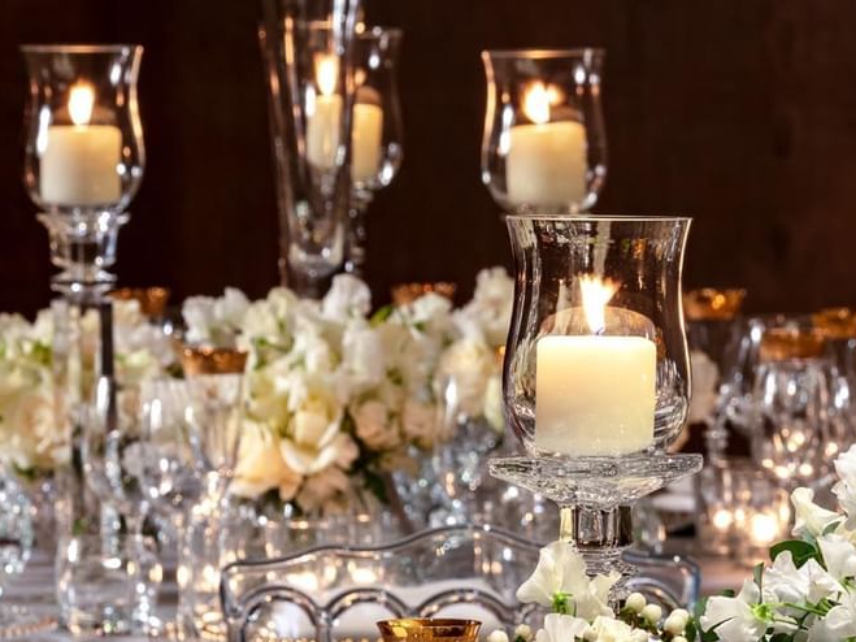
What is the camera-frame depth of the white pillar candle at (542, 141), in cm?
763.9
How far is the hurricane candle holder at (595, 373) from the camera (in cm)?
381.3
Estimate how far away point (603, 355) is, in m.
3.798
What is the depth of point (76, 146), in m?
6.762
